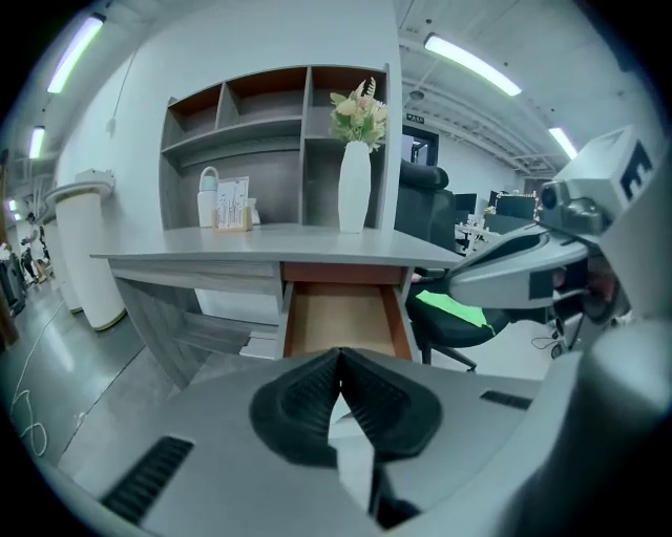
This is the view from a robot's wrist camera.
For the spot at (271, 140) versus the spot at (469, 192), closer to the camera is the spot at (271, 140).
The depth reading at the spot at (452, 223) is 32.5 inches.
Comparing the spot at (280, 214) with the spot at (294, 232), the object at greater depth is the spot at (280, 214).
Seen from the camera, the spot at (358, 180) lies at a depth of 12.8 inches.
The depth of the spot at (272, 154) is 19.5 inches.
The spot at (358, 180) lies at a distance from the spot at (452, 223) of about 32.7 inches.
